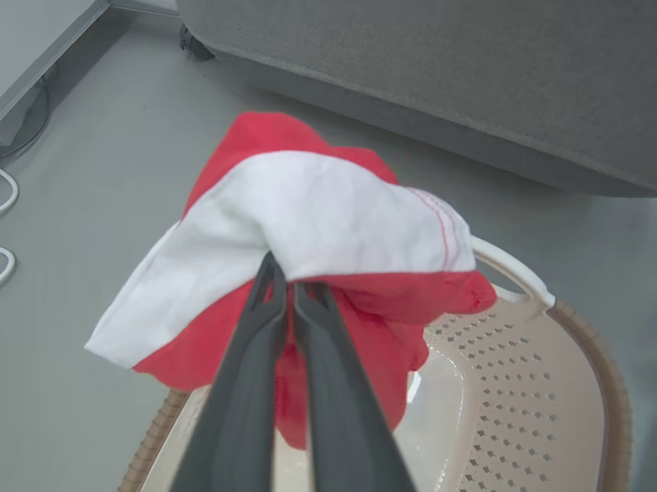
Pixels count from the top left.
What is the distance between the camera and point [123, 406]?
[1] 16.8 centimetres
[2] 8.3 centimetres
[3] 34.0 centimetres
3
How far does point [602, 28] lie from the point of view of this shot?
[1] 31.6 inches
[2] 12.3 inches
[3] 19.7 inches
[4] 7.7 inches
4
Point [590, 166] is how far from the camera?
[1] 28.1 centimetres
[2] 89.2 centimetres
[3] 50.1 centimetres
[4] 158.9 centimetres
1
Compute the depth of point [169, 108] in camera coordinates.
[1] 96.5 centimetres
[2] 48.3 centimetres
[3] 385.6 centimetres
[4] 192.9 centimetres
2
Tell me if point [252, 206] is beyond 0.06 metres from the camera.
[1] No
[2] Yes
2
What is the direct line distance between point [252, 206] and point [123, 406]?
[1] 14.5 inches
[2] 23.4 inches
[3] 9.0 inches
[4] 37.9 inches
1
